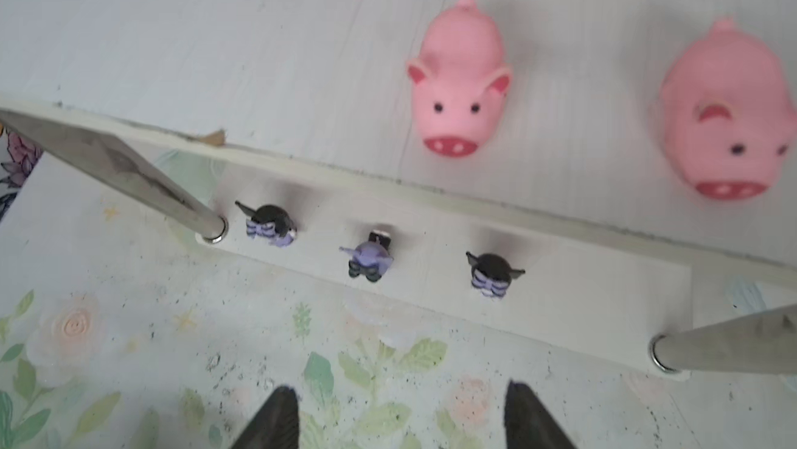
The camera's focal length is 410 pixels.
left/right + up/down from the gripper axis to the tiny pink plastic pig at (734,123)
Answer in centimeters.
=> It's 9.2 cm right and 4.9 cm up in the gripper's frame.
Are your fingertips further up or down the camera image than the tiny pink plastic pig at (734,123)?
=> The fingertips are further down in the camera image.
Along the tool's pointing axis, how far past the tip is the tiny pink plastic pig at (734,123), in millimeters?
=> 42 mm in the pointing direction.
